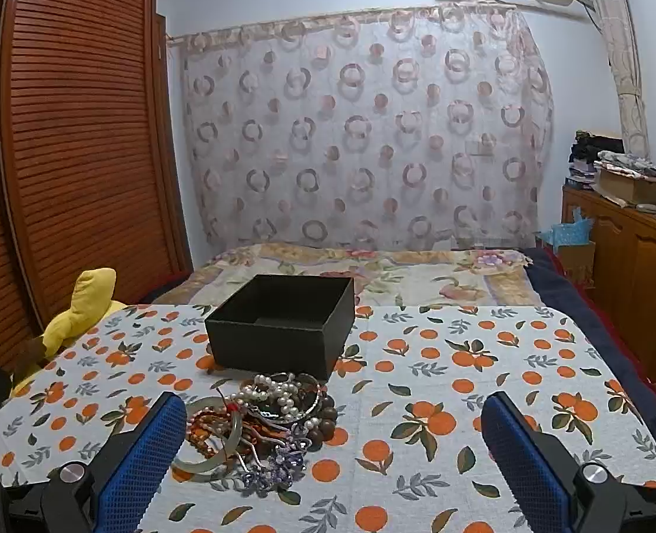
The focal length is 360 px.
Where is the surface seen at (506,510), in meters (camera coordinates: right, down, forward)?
(0.118, 0.158, 0.177)

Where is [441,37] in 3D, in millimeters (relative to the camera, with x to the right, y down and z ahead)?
(663, -1382, 1777)

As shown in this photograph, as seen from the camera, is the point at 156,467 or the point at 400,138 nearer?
the point at 156,467

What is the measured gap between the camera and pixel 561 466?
61 mm

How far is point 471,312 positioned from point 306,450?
11.41 inches

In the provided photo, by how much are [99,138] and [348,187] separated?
4.900 feet

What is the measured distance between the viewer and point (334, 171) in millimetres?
2164

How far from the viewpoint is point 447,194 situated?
2094 millimetres

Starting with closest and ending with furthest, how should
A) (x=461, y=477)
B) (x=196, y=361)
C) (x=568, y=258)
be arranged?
(x=461, y=477)
(x=196, y=361)
(x=568, y=258)

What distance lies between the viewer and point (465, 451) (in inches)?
9.24

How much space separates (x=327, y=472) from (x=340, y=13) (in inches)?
91.95

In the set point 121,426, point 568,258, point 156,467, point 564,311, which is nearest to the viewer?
point 156,467

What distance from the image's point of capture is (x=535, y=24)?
5.269 ft

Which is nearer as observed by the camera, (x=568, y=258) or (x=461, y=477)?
(x=461, y=477)

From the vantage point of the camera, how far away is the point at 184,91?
2116mm

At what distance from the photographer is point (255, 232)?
2.37 m

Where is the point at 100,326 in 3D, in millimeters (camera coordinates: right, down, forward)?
(-355, 86, 480)

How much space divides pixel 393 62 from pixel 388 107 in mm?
292

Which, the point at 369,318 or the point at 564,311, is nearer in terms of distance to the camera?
the point at 369,318

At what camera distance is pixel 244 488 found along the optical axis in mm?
221

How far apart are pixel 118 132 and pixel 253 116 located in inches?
46.79

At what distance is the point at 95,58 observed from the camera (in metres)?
0.88

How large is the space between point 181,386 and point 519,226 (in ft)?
7.18
